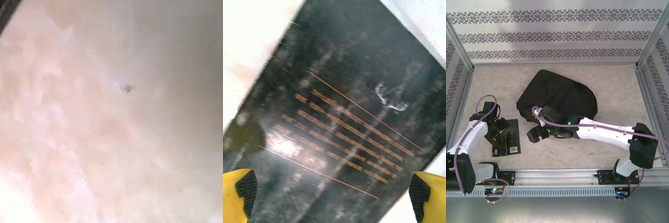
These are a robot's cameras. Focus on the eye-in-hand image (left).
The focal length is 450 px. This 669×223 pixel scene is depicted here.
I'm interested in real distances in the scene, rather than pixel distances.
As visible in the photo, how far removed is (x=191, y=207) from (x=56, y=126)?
0.076 meters

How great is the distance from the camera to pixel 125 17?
0.242 metres

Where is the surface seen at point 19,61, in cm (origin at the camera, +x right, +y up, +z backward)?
(-5.2, 2.8, -25.2)

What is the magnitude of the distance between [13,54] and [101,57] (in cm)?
5.1

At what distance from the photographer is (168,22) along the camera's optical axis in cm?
23.8

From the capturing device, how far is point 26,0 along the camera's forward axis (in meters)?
0.253

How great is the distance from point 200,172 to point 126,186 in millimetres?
36

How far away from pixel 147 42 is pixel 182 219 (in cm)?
8.8

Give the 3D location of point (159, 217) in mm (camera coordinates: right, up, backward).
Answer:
(22, -50, -234)

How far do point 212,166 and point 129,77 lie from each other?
5.8 centimetres

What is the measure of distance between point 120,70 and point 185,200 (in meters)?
0.070

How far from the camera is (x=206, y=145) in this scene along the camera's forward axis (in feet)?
0.761

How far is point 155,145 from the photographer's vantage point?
0.236 metres

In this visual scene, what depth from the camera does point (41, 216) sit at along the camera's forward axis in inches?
9.62

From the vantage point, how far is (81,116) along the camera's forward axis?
0.799 ft

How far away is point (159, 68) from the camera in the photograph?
23.8cm

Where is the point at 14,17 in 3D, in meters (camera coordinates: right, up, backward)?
(-0.056, 0.054, -0.254)

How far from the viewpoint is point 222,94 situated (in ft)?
0.760
